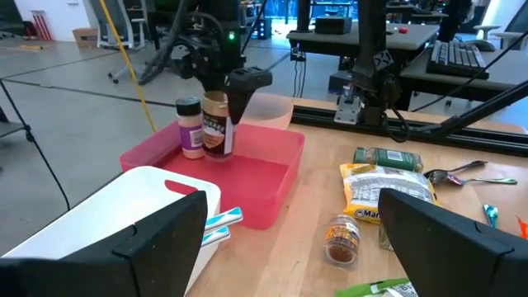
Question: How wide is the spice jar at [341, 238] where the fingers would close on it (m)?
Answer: 0.039

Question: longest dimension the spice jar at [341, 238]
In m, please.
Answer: 0.058

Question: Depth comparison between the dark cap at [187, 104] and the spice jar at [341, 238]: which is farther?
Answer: dark cap

